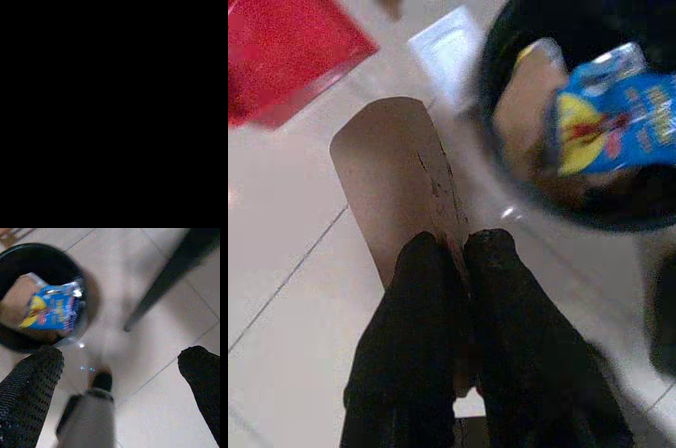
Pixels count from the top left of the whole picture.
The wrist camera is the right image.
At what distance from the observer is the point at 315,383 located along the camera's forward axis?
0.58 meters

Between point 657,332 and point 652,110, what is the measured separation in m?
0.33

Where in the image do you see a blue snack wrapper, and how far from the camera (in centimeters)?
[628, 104], 41.5 centimeters

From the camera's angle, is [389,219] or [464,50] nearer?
[389,219]

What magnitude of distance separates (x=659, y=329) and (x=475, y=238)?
0.57m

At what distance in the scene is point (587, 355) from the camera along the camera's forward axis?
6.4 centimetres

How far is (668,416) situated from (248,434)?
2.140 feet

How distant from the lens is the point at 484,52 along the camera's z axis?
1.175 feet

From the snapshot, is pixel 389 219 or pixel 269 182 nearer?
pixel 389 219

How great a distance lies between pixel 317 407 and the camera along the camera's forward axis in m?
0.58

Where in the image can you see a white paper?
[451,56]

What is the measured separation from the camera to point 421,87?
53.6 cm

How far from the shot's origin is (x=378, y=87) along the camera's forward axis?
21.44 inches

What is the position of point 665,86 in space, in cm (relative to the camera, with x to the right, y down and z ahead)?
(22.6, -14.6, 41.0)

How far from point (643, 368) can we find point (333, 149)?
1.945 feet

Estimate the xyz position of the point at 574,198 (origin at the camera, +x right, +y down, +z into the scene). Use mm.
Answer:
(153, -32, 482)

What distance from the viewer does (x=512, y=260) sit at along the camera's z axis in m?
0.08

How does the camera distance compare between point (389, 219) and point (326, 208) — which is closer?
point (389, 219)

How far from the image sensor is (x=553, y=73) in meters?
0.44
